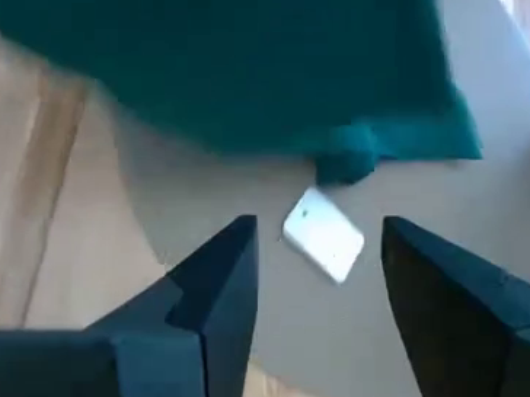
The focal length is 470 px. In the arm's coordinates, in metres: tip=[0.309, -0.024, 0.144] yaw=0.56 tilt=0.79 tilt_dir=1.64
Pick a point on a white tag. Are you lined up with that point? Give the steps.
White tag: at (323, 237)
Spot straight below the gripper: (179, 283)
Gap right in the image: about 0.085 m
Gap up in the image: about 0.030 m
Image right, in the arm's axes = (cos(yaw), sin(yaw)) = (cos(0.56), sin(0.56)) = (0.847, 0.531)
Image up, in the arm's axes = (-sin(yaw), cos(yaw)) = (-0.531, 0.847)
Move = gap right * image right + gap up * image up = 0.085 * (0.847, 0.531) + 0.030 * (-0.531, 0.847) = (0.056, 0.071) m
New position = tip + move = (0.309, -0.024) + (0.056, 0.071) = (0.365, 0.047) m
Length of the move = sqrt(0.056^2 + 0.071^2) = 0.090 m
Lined up (within 0.02 m)? 0.090 >= 0.02, so no
